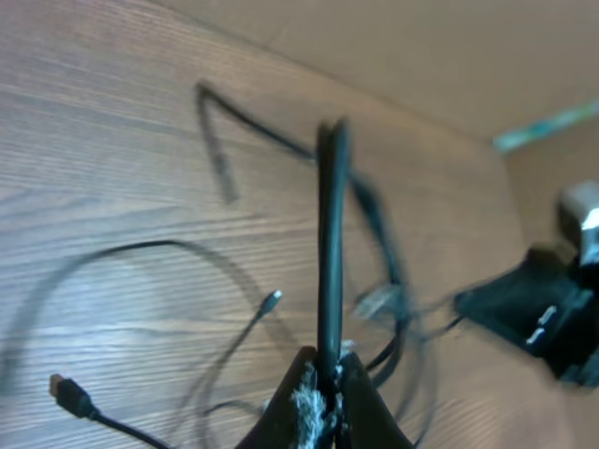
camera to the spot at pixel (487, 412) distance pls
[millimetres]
The depth is 688 mm.
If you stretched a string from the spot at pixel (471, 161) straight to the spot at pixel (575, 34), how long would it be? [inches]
Somewhere around 13.4 in.
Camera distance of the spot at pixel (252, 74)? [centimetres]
It's 56.8 cm away.
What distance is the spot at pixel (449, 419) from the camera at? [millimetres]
The spot at pixel (449, 419) sits about 623 mm away.
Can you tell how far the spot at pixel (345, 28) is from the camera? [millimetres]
About 572 mm.
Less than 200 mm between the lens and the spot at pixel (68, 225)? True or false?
false
